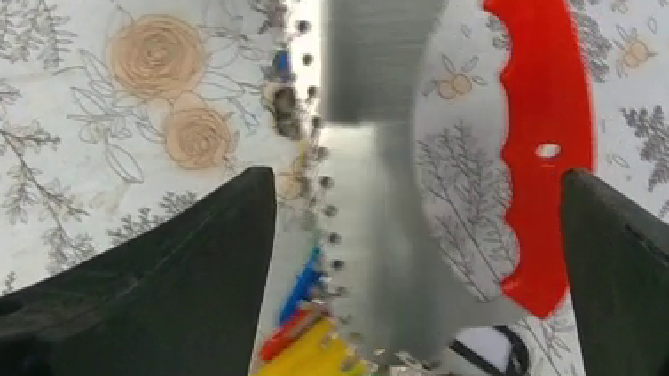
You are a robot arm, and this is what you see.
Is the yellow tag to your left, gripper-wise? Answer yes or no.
yes
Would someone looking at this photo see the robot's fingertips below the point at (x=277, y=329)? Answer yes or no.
no
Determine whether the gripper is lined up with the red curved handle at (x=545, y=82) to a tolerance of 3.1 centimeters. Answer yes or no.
no
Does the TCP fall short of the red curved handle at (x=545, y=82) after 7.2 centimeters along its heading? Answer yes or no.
no
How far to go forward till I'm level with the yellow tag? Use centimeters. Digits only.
0.7
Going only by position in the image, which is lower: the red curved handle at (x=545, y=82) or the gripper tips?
the gripper tips
